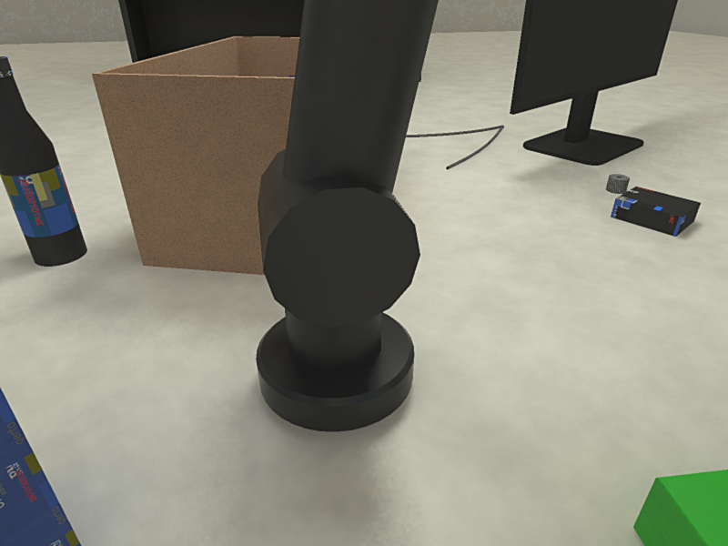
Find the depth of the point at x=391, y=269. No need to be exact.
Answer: 32 centimeters
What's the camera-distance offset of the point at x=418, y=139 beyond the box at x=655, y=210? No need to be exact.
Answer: 40 centimeters
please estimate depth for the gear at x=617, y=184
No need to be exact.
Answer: 79 centimeters
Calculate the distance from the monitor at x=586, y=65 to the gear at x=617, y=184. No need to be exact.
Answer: 26 centimeters
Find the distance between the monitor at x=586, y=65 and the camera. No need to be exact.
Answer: 90 centimeters
